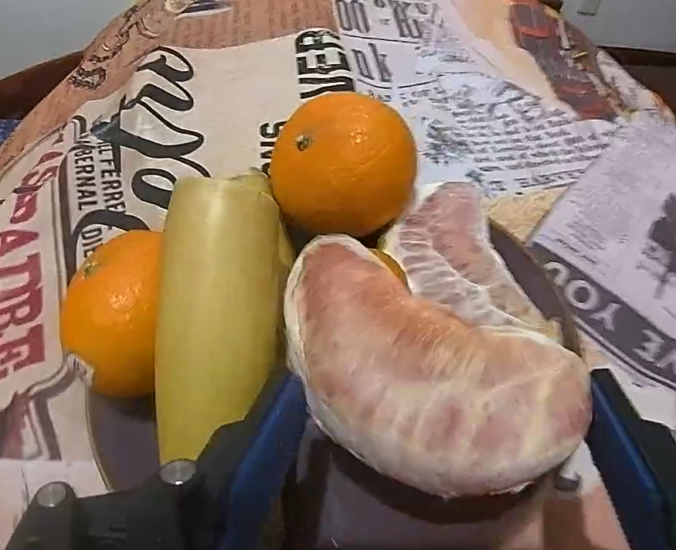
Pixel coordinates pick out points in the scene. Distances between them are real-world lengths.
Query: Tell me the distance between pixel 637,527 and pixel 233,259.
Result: Going straight from pixel 637,527 to pixel 233,259 covers 11.4 cm.
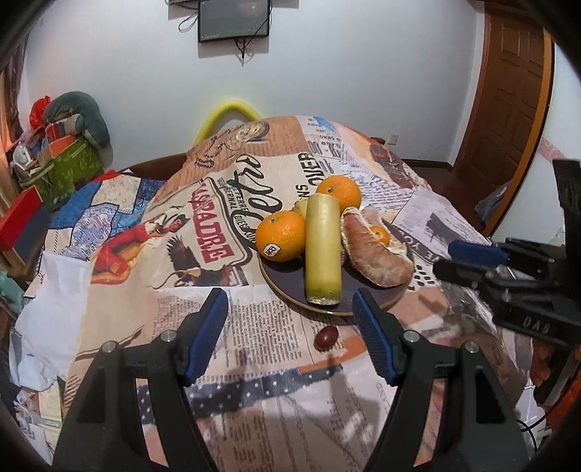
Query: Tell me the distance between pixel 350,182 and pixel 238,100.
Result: Going straight from pixel 350,182 to pixel 238,100 covers 122.3 cm.
